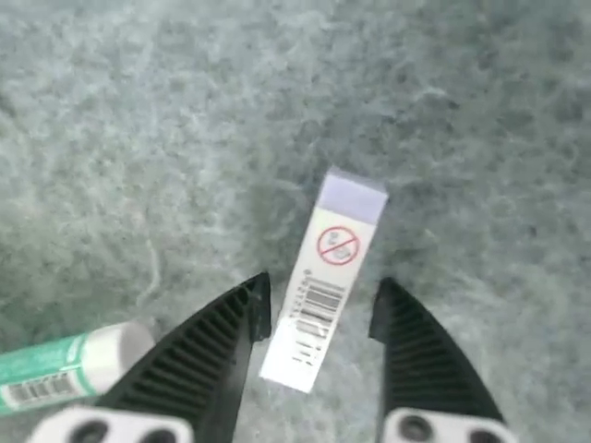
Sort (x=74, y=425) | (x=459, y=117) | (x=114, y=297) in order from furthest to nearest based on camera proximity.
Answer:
(x=114, y=297)
(x=459, y=117)
(x=74, y=425)

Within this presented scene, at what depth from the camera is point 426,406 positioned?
0.084 metres

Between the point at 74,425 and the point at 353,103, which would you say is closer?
the point at 74,425

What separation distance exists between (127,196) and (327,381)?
0.087 m

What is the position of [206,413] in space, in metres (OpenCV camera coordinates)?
(-0.020, 0.038, 0.083)

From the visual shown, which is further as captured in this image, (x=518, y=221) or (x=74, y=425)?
(x=518, y=221)

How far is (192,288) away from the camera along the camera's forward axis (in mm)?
137

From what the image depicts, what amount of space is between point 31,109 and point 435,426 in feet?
0.448

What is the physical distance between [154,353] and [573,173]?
115 millimetres

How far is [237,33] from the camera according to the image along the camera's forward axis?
0.110 m

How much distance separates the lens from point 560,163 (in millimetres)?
110

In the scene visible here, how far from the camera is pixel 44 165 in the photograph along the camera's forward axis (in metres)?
0.130

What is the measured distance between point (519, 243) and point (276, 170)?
0.071 meters

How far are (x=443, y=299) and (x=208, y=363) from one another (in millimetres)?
70

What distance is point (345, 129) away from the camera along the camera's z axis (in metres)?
0.115

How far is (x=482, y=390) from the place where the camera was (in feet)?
0.286

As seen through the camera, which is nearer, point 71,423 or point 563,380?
point 71,423

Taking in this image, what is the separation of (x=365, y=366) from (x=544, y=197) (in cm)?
7.3

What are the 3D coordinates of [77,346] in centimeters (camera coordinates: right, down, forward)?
(-7.2, 4.0, 13.3)

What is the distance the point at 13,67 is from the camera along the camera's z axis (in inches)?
4.83

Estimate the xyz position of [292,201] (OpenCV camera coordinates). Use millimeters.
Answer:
(-4, -6, 124)

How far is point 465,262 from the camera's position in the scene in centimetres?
12.0

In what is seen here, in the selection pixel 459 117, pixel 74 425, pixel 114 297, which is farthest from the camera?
pixel 114 297
